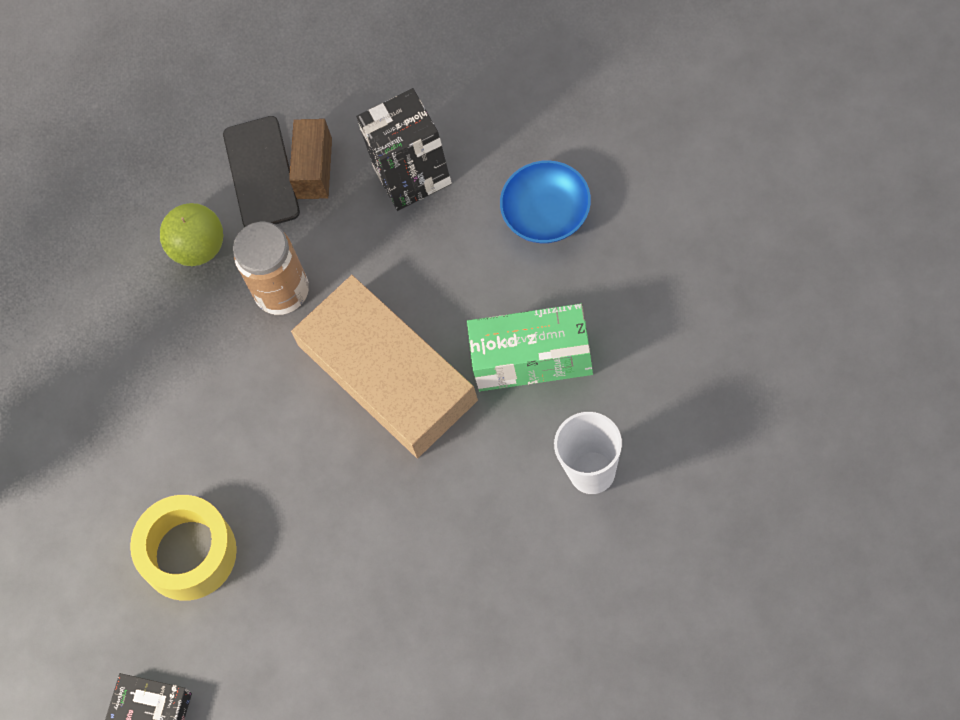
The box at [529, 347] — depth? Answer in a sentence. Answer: The camera sees the box at [529, 347] at a depth of 220 cm.
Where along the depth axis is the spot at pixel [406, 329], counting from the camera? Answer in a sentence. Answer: The spot at pixel [406, 329] lies at roughly 225 cm from the camera.
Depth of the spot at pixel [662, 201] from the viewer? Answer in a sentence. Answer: Relative to the camera, the spot at pixel [662, 201] sits at a depth of 233 cm.
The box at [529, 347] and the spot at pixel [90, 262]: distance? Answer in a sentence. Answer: Measured in 3D, the distance from the box at [529, 347] to the spot at pixel [90, 262] is 57 cm.
